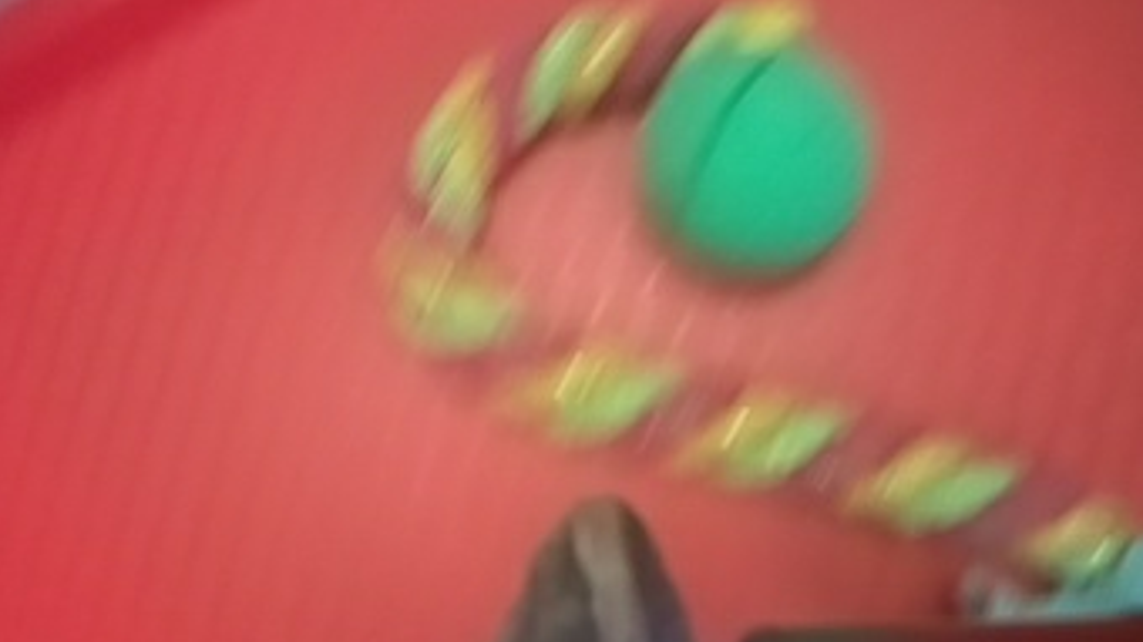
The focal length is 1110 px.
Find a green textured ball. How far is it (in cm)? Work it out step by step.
Location: (758, 139)
Endpoints: (640, 161), (872, 161)
Size in the image = 872 - 640 = 232 px
Physical size ≈ 4.0 cm
Distance = focal length × physical size / size in the image = 1110 × 4.0 / 232 = 19.1 cm
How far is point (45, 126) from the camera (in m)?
0.232
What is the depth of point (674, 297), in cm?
22.1
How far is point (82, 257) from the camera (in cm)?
23.0
